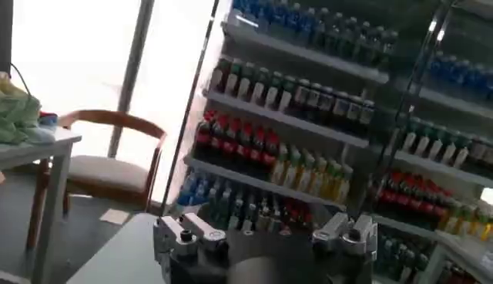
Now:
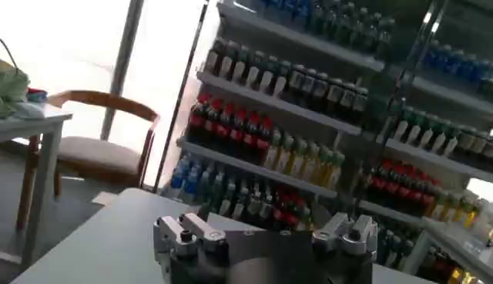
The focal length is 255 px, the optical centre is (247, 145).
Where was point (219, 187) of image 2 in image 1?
[226, 203]
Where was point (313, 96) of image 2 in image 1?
[319, 110]
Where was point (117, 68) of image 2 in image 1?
[124, 86]
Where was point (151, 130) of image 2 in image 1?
[158, 147]
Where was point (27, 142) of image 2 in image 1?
[37, 161]
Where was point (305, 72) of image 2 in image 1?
[310, 86]
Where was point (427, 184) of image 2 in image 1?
[439, 196]
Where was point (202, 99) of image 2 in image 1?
[208, 116]
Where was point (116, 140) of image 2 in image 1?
[124, 158]
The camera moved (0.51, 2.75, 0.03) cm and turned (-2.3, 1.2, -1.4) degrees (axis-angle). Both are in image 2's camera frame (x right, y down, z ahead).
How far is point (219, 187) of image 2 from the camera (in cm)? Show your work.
Match in image 1: (226, 203)
Lens distortion: small
Without the rotation = (226, 203) rotated by (2.3, -1.2, 1.4) degrees = (220, 192)
Shift in y = 192 − 187 = 5 px, too small to triangulate
Estimated depth ≈ 134.7 cm
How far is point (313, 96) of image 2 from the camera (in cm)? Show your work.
Match in image 1: (319, 110)
Lens distortion: small
Without the rotation = (319, 110) rotated by (2.3, -1.2, 1.4) degrees = (315, 101)
Shift in y = 101 − 96 = 5 px, too small to triangulate
Estimated depth ≈ 131.8 cm
